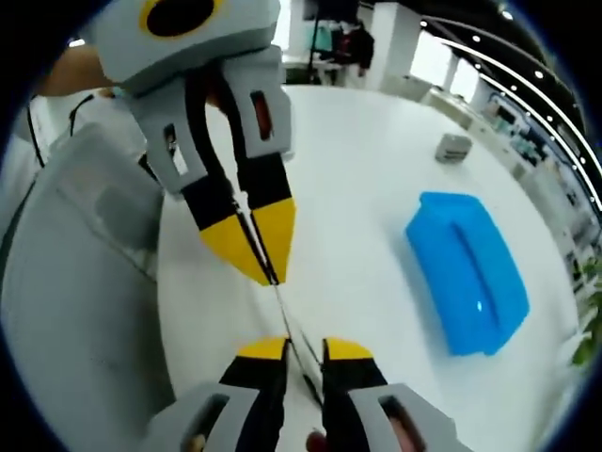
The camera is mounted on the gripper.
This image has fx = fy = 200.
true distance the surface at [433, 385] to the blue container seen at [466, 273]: 0.138 m
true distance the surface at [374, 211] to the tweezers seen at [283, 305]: 0.150 m
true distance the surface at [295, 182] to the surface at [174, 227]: 0.154 m
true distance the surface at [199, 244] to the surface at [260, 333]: 0.105 m
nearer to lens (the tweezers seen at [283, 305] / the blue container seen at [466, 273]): the tweezers
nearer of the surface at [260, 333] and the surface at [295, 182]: the surface at [260, 333]
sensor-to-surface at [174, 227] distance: 0.188 m
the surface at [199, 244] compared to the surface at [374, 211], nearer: the surface at [199, 244]
